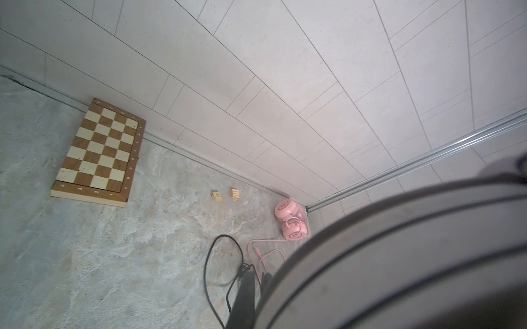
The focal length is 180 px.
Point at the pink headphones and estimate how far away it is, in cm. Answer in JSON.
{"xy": [289, 214], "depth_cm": 74.4}
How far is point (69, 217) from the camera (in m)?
0.357
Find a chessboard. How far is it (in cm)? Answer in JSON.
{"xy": [97, 168], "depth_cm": 39.8}
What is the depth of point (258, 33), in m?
0.390
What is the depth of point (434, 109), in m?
0.572
